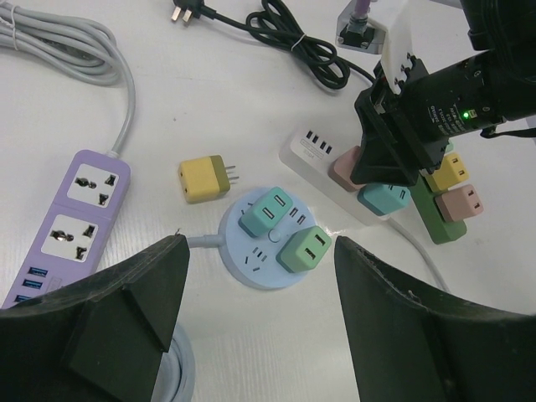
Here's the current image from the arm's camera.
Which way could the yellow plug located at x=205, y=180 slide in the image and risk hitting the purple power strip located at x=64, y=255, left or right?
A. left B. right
A.
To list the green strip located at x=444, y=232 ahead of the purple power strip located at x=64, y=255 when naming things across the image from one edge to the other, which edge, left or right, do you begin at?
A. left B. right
B.
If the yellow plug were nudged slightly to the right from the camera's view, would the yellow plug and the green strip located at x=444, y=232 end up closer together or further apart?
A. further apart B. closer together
B.
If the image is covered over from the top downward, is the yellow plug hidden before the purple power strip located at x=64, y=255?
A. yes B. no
A.
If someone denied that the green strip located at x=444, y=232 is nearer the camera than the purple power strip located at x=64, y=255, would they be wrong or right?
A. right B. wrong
A.
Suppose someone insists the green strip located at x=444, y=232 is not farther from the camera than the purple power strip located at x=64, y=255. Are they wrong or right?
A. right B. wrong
B.
